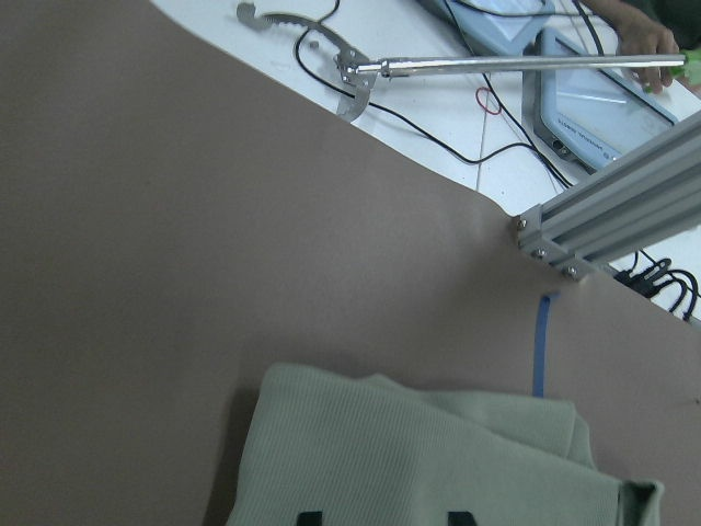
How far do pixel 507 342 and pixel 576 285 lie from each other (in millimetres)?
100

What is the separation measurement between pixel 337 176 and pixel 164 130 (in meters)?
0.11

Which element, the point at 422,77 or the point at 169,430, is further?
the point at 422,77

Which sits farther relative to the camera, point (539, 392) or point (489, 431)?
point (539, 392)

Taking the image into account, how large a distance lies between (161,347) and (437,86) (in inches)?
19.03

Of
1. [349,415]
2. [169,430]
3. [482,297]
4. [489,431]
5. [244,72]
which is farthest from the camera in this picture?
[482,297]

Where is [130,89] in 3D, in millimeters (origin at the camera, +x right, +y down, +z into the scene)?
(-121, -98, 281)

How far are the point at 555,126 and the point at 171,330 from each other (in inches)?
22.47

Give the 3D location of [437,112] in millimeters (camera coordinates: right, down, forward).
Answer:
(99, -176, 584)

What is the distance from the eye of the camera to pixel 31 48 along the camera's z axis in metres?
0.26

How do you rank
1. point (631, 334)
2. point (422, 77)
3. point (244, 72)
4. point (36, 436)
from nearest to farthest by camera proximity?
point (36, 436), point (244, 72), point (631, 334), point (422, 77)

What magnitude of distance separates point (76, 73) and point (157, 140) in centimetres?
5.3

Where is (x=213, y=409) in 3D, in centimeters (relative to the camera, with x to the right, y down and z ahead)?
(-6.4, 6.7, 23.8)

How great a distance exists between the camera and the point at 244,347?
0.26m

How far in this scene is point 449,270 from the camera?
34.7 cm

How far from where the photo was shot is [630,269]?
56.0cm

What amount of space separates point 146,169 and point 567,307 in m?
0.31

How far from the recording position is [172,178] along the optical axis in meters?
0.27

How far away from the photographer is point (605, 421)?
14.41 inches

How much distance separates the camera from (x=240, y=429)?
24.1 cm

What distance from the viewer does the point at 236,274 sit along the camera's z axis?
270 mm

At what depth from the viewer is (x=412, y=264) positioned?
1.091 ft

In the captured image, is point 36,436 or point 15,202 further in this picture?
point 15,202
